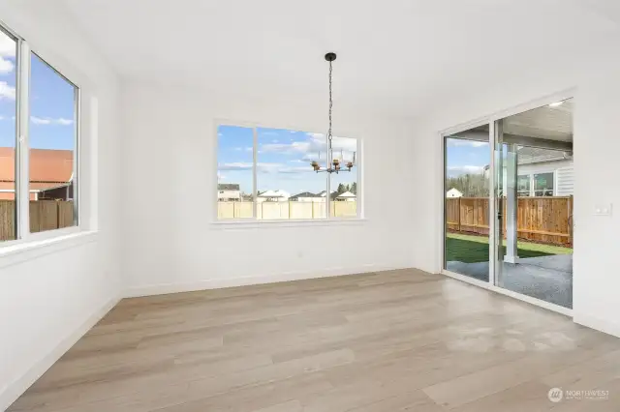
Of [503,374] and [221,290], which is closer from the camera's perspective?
[503,374]

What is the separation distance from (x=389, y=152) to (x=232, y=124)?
8.73 feet

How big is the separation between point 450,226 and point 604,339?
2.38 meters

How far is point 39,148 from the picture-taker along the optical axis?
2.31 m

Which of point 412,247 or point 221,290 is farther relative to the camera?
point 412,247

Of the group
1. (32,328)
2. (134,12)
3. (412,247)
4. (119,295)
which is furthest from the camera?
(412,247)

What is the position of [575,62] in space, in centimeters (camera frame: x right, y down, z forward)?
(268, -145, 300)

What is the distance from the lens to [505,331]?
2.75 m

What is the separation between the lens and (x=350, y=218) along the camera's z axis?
16.2 feet

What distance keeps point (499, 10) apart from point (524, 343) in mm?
2732

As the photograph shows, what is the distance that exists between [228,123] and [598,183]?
4.26m

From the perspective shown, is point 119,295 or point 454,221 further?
point 454,221

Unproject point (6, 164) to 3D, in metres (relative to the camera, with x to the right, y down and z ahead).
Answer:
(-1.99, -0.27, 1.95)

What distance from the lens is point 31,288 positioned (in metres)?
1.99

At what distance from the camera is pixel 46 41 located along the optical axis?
2.18 metres

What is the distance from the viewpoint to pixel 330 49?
9.82ft

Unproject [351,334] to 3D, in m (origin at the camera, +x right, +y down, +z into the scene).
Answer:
(0.38, 1.17, 2.72)

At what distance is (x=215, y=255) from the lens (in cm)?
413

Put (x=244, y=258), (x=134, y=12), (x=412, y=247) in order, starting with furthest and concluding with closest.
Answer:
(x=412, y=247)
(x=244, y=258)
(x=134, y=12)

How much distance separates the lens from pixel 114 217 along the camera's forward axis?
3.52 m

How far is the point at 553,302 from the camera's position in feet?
11.0

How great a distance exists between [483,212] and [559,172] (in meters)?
1.03

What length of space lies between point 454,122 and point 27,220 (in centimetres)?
495
